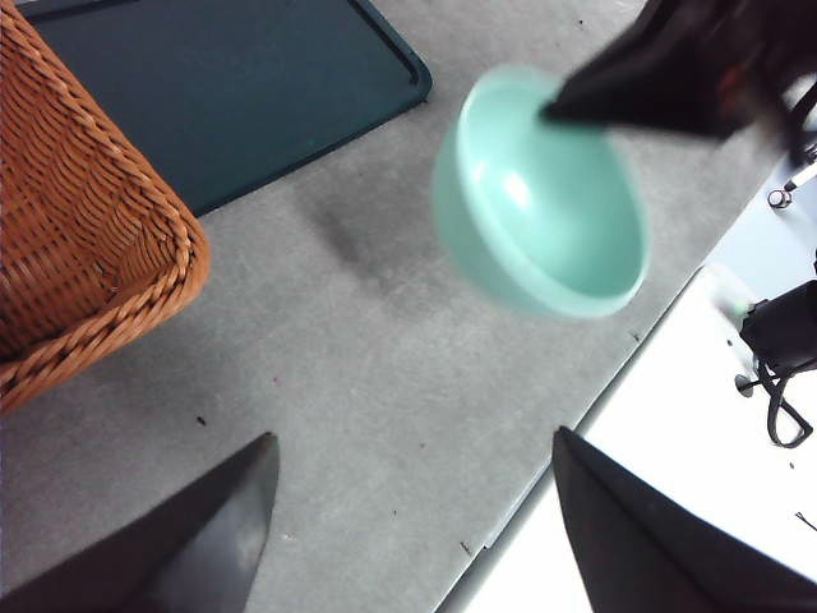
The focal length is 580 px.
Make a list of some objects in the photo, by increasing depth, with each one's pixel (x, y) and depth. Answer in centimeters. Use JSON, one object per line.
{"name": "brown wicker basket", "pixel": [97, 250], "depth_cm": 29.2}
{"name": "dark green tray", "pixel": [225, 98], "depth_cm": 37.9}

